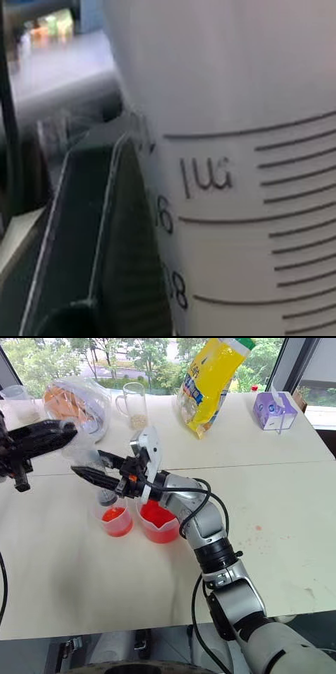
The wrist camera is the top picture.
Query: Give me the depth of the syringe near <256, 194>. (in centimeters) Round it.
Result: The camera is 7 cm from the syringe near <256, 194>.
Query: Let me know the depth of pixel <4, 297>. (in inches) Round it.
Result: About 3 in from the camera.
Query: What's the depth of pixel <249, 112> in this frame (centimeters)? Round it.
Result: It's roughly 7 cm from the lens.
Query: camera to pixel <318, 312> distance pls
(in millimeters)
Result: Maybe 79 mm.
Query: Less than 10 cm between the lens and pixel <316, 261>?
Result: Yes
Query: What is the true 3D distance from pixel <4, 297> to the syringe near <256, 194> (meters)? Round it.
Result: About 0.03 m, straight-line.
